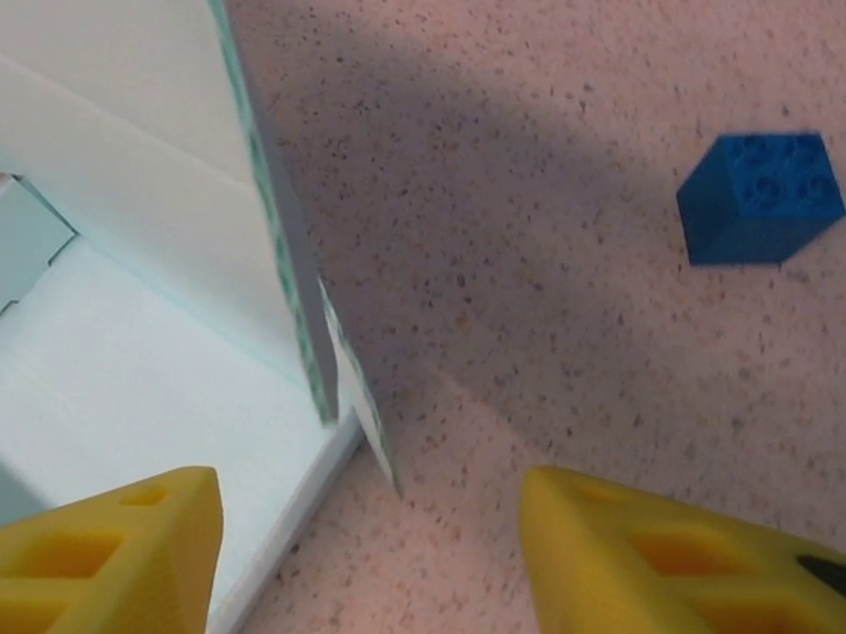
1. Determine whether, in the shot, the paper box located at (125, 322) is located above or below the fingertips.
above
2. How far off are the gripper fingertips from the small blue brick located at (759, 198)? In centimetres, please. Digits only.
16.1
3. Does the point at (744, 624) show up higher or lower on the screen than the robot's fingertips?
lower
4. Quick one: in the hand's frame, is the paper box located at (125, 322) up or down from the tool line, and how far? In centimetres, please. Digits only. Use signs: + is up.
-4.6
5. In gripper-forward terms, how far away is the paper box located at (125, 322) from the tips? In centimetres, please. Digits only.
12.9
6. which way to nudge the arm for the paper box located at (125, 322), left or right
left
